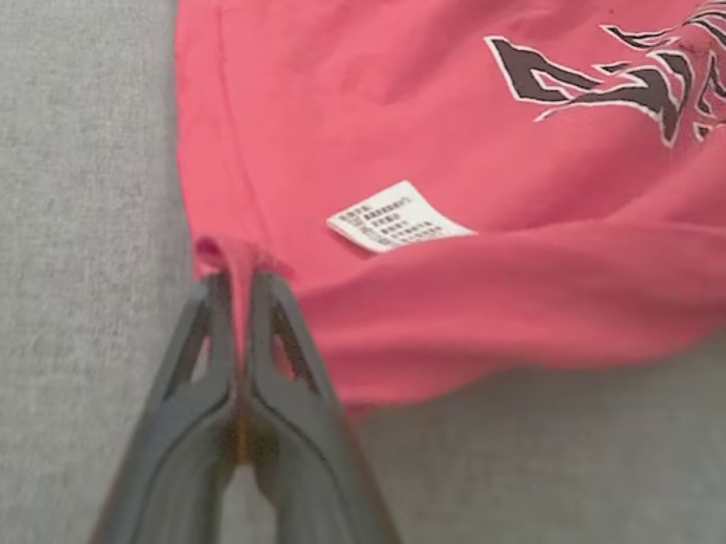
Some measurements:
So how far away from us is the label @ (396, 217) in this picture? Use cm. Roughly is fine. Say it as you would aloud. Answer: Nineteen centimetres.
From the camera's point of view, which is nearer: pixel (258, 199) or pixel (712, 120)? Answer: Pixel (258, 199).
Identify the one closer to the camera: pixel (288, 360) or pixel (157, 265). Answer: Pixel (288, 360).
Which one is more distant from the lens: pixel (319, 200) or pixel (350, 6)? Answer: Pixel (350, 6).
